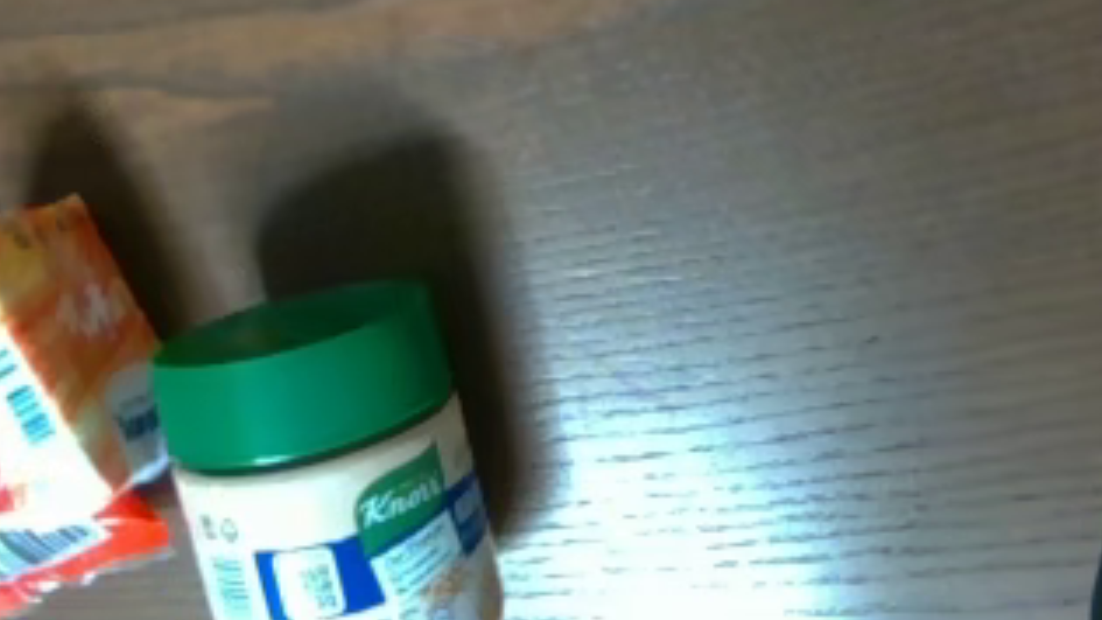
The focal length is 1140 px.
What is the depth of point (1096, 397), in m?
0.246
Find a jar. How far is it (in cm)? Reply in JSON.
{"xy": [306, 394], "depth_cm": 23.1}
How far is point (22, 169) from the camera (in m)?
0.312
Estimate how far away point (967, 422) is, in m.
0.255
